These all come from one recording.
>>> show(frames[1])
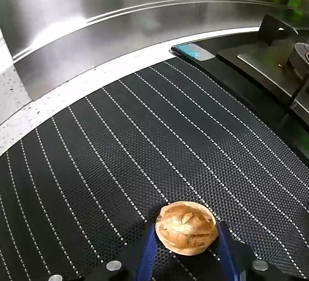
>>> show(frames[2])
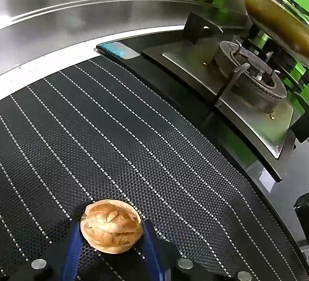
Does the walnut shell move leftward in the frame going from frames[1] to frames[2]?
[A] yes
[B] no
A
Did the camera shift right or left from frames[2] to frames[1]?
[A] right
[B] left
B
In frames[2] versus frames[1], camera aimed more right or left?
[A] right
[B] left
A
